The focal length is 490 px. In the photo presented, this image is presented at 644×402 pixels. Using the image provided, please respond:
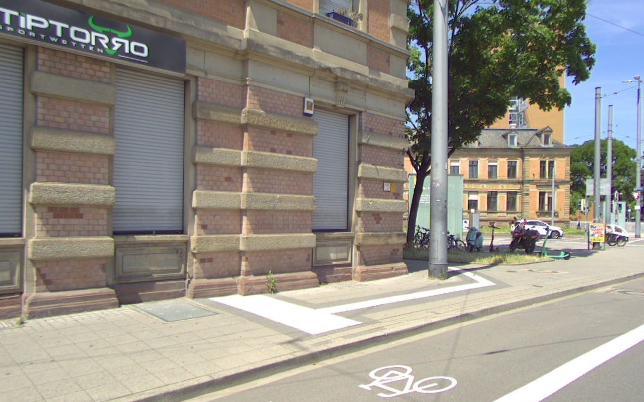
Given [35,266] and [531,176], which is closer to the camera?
[35,266]

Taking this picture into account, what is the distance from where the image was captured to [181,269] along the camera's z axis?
7556 millimetres

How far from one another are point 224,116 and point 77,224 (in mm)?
2785

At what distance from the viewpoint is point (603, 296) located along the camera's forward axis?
992 cm

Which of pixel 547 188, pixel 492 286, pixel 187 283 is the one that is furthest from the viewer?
pixel 547 188

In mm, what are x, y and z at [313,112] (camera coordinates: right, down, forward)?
(-179, -1560, 9103)

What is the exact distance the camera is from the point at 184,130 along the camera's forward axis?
7.76 metres

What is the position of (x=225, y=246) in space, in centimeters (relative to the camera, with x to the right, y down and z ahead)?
(-157, 71, 791)

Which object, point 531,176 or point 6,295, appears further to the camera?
point 531,176

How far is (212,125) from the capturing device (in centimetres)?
788

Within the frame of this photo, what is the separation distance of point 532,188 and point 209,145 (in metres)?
67.5

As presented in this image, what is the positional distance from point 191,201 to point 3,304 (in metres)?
2.87

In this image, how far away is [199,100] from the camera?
7.65 metres

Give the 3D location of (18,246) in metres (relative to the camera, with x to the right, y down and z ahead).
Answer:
(-3.80, 0.54, 5.98)

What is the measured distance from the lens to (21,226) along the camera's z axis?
6.12 metres

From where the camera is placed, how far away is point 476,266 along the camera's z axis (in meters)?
14.4

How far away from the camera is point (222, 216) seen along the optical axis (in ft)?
26.2

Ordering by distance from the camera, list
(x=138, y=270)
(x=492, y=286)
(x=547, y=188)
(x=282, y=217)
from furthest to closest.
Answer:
(x=547, y=188)
(x=492, y=286)
(x=282, y=217)
(x=138, y=270)

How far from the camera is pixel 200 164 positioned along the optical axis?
7.70m

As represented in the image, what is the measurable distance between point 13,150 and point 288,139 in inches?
169

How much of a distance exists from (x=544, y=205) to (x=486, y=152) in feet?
33.7

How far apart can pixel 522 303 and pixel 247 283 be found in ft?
15.7

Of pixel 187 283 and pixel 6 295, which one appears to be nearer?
pixel 6 295
